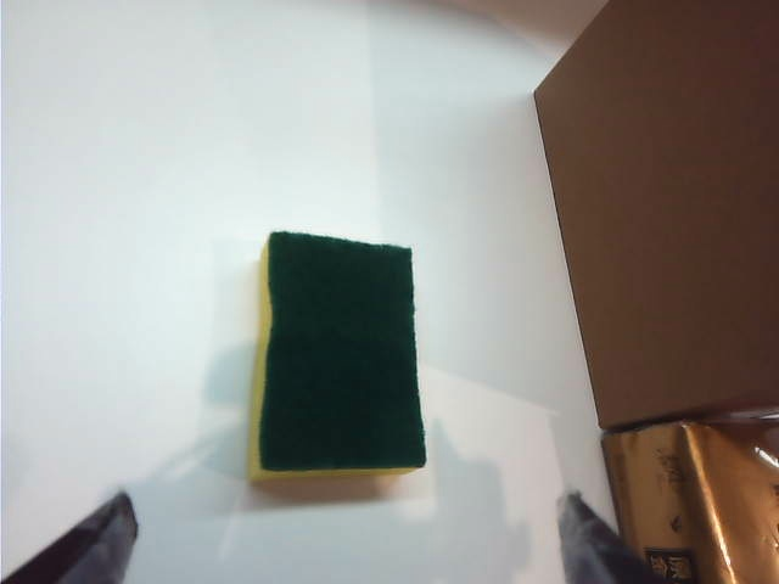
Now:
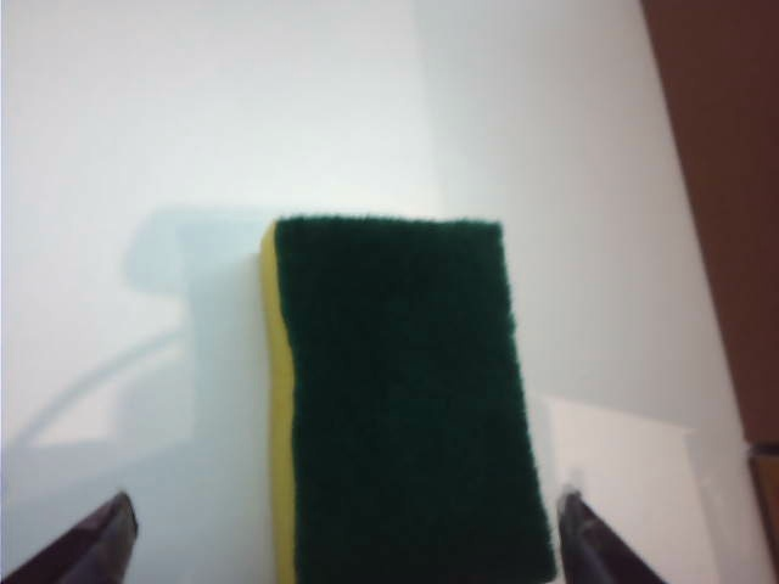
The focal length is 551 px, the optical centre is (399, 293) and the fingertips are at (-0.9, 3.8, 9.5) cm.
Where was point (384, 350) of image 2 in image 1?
[327, 314]
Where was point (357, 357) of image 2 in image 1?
[310, 315]
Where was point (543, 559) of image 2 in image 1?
[417, 452]
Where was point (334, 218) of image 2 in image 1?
[305, 234]
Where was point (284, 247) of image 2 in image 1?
[273, 247]
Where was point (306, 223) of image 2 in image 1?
[288, 235]
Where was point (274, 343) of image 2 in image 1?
[263, 311]
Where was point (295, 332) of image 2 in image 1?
[274, 295]
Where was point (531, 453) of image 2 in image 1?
[417, 387]
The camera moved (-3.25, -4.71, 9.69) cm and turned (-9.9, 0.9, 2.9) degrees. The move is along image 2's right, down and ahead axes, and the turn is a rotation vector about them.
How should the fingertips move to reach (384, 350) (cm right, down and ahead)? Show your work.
Same point in image 1: (327, 314)
Lens distortion: small
Without the rotation = (327, 314) rotated by (9.9, -0.9, -2.9) degrees = (316, 222)
Parallax in y = 222 - 350 = -128 px
Pixels from centre = 222 - 293 = -71 px
Depth = (focal length · move down - pixels from centre · move ahead) / parallax = (551 · (-4.71) - (-71) · 9.69) / (-128) = (-2595.21 - (-687.99)) / (-128) = -1907.22 / (-128) = 14.9 cm
Right of the camera = (x - centre x) · depth / focal length = (384 - 399) · 14.9 / 551 = -0.4 cm
Down from the camera = (y - centre y) · depth / focal length = (350 - 293) · 14.9 / 551 = 1.5 cm
Offset = (right, down, depth) - fingertips = (-0.4, 1.5, 14.9) - (-0.9, 3.8, 9.5) = (0.5, -2.3, 5.4) cm
Between the fingers? no
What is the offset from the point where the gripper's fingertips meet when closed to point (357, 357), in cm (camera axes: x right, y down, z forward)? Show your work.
Same point in image 1: (310, 315)
Lens distortion: small
Without the rotation = (310, 315) rotated by (9.9, -0.9, -2.9) degrees = (299, 224)
Parallax in y = 224 - 357 = -133 px
Pixels from centre = 224 - 293 = -69 px
Depth = (focal length · move down - pixels from centre · move ahead) / parallax = (551 · (-4.71) - (-69) · 9.69) / (-133) = (-2595.21 - (-668.61)) / (-133) = -1926.6 / (-133) = 14.5 cm
Right of the camera = (x - centre x) · depth / focal length = (357 - 399) · 14.5 / 551 = -1.1 cm
Down from the camera = (y - centre y) · depth / focal length = (357 - 293) · 14.5 / 551 = 1.7 cm
Offset = (right, down, depth) - fingertips = (-1.1, 1.7, 14.5) - (-0.9, 3.8, 9.5) = (-0.2, -2.1, 5.0) cm
Between the fingers? no
